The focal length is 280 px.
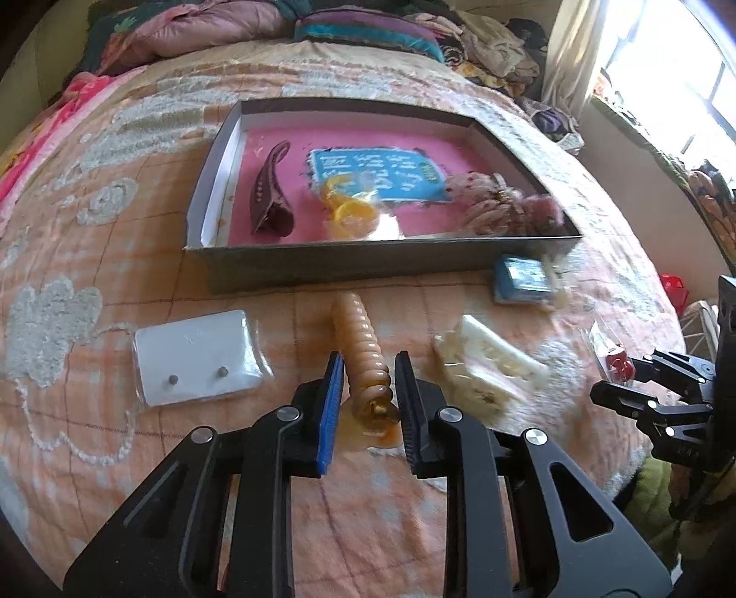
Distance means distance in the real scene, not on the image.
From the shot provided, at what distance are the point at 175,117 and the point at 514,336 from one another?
1.471 feet

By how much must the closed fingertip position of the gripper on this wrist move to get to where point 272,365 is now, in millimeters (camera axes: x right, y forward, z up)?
(-48, 4, -2)

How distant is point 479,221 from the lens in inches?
7.90

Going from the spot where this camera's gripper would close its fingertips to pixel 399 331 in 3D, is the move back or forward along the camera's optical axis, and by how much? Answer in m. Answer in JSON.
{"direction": "forward", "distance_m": 0.028}

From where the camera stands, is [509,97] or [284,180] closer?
[284,180]

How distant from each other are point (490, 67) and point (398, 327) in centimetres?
177.6

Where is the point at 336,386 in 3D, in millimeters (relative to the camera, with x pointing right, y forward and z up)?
(-11, 97, -33)

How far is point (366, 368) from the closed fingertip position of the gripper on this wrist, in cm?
1.7

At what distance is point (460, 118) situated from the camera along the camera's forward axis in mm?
308

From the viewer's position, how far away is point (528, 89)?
121.6 centimetres

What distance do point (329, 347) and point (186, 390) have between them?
0.078m

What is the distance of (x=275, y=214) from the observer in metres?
0.166

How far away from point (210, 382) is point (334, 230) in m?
0.115

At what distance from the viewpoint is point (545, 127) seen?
42.50 inches

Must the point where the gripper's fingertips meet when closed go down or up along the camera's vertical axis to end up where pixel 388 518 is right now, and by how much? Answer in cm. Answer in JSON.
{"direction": "down", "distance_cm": 7.5}

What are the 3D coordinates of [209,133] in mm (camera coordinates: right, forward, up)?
(-179, 246, 181)

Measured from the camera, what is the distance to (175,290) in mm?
144

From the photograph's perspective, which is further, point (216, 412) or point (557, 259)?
point (557, 259)

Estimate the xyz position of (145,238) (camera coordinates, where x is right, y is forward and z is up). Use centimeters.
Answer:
(-16.3, 15.8, 4.1)

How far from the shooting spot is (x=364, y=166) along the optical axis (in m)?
0.238

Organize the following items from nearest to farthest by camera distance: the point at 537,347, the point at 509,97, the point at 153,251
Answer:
the point at 153,251
the point at 537,347
the point at 509,97

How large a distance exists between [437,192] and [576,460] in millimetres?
249

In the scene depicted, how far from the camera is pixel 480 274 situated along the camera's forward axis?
19.4 cm

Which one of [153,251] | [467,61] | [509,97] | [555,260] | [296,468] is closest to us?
[296,468]

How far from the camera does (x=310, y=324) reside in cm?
15.0

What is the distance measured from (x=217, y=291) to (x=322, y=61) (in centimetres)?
59.6

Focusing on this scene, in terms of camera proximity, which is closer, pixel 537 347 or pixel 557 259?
pixel 537 347
